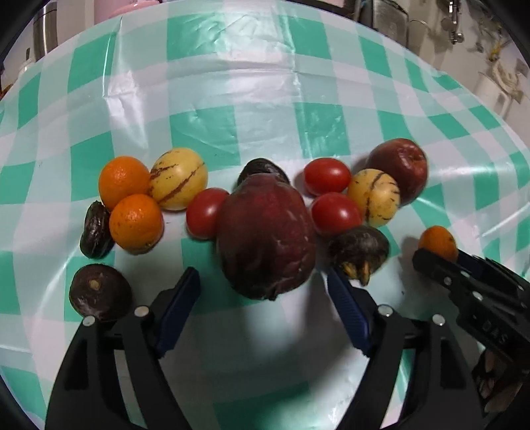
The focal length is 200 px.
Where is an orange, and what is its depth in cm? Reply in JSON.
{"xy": [124, 176], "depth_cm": 11.1}
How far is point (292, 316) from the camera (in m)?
0.108
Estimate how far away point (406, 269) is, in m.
0.126
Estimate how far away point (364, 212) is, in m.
0.129
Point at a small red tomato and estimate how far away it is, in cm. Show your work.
Location: (203, 209)
Opposite edges: (195, 238), (212, 188)
Size in pixels = sqrt((212 - 195)^2 + (238 - 188)^2) = 53 px
Physical size: about 3.3 cm
Distance from the camera = focal length * physical size / size in pixels = 200 * 3.3 / 53 = 12.5 cm
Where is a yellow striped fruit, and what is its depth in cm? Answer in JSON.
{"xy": [179, 175], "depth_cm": 11.6}
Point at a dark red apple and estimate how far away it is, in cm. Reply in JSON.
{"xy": [398, 157], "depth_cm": 13.3}
